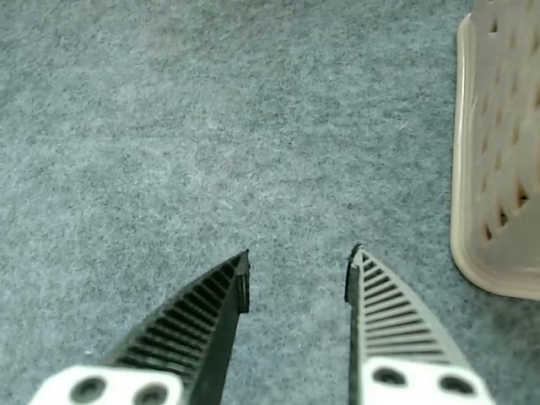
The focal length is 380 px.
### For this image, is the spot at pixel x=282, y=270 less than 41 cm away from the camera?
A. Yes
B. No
A

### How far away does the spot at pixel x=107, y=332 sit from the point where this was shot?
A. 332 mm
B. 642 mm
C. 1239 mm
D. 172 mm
D

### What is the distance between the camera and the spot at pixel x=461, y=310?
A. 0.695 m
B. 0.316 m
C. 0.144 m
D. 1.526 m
C

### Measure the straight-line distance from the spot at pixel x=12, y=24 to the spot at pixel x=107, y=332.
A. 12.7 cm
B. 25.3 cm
B

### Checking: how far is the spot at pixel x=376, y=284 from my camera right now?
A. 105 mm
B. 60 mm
A

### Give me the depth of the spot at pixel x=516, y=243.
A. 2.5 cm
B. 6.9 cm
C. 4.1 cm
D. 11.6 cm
D

